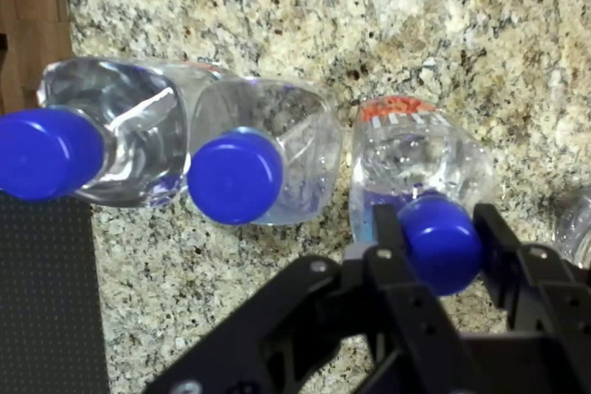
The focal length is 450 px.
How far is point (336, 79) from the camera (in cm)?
31.4
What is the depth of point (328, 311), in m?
0.117
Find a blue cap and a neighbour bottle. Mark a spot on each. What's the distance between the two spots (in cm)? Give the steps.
Blue cap: pixel (42, 146), depth ≈ 14.3 cm
Neighbour bottle: pixel (92, 147), depth ≈ 15.4 cm
Gap across the image ≈ 0.9 cm
Depth gap = 15.4 − 14.3 = 1.1 cm
Distance = √(gap across the image² + depth gap²) = √(0.9² + 1.1²) = 1.4 cm
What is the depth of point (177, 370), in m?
0.086
